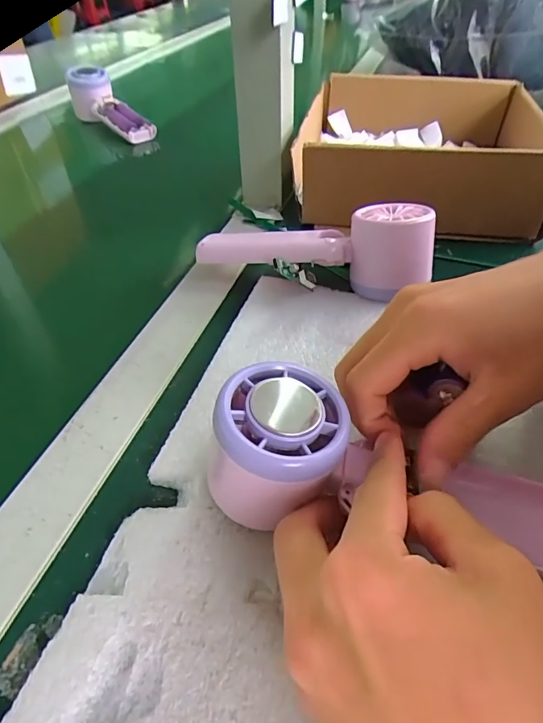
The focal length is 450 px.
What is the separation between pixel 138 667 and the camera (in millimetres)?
169

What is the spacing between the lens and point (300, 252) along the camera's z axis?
0.315 metres

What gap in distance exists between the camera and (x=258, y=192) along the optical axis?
434 mm

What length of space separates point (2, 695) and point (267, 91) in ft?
1.413

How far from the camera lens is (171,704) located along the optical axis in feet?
0.528

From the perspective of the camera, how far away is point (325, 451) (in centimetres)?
17.3

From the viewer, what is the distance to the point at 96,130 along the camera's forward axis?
64.4 centimetres

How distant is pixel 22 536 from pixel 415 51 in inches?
31.87

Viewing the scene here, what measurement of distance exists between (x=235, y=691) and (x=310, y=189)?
0.345 m

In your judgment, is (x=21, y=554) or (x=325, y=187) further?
(x=325, y=187)

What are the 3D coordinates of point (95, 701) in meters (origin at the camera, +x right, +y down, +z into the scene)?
(-0.064, 0.123, 0.164)

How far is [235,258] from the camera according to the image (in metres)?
0.327

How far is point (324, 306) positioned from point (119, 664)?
0.755 ft

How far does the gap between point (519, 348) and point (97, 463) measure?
0.210 m

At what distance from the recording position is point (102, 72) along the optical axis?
0.606 meters

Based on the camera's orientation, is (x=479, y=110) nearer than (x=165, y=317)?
No

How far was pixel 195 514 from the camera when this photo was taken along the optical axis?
0.681ft

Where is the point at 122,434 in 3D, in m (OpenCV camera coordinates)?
(-0.084, 0.041, 0.255)

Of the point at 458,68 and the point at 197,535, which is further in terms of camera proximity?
the point at 458,68

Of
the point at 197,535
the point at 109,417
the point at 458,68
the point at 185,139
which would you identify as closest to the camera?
the point at 197,535

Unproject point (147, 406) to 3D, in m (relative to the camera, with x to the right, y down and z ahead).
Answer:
(-0.073, 0.027, 0.268)

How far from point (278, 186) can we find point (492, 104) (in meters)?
0.256

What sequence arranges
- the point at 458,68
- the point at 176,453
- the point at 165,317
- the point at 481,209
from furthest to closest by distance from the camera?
the point at 458,68 → the point at 481,209 → the point at 165,317 → the point at 176,453
